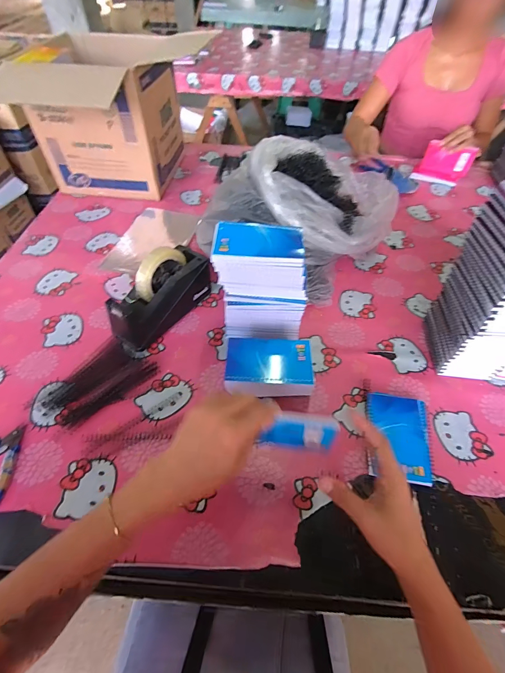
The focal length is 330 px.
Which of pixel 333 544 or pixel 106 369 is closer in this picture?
pixel 333 544

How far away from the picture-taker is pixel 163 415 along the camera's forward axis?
1.714 ft

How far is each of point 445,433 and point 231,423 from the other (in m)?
0.379

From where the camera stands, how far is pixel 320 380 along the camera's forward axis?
572 millimetres

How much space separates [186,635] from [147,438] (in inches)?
11.72

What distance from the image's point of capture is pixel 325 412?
1.747 feet

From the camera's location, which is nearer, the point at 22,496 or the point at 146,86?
the point at 22,496

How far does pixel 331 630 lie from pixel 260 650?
113mm

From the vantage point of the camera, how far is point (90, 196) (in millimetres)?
937

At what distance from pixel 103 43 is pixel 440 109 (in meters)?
1.096

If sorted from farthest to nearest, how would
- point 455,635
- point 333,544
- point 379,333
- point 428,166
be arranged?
point 428,166, point 379,333, point 333,544, point 455,635

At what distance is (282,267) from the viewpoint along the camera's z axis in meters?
0.485

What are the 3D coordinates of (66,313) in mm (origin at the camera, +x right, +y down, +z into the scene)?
(-370, -45, 657)

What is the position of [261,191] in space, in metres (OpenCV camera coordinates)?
(0.015, -0.257, 0.583)

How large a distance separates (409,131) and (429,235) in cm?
60.3

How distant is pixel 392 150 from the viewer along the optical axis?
1260 mm

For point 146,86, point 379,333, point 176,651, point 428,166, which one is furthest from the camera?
point 428,166

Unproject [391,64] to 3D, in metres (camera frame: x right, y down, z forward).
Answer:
(0.460, -0.905, 1.095)

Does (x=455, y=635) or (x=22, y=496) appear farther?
(x=22, y=496)

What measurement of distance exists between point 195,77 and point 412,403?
83.53 inches

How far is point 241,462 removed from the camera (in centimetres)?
33.1

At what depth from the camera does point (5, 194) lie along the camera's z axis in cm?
197.2

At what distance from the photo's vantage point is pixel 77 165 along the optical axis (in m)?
0.879
